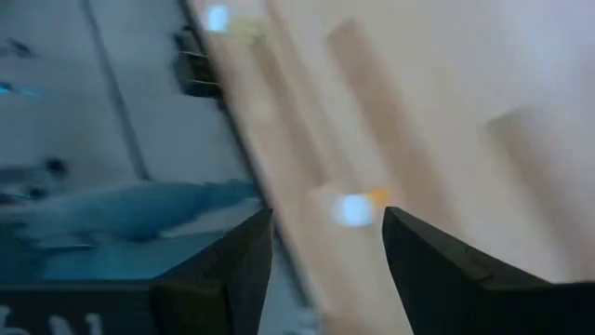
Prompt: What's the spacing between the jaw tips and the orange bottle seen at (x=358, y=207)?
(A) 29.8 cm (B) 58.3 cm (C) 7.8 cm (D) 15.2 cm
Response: D

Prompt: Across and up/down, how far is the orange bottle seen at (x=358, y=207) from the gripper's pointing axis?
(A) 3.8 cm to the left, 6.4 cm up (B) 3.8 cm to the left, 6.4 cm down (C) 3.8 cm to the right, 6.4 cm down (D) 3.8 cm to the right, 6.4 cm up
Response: C

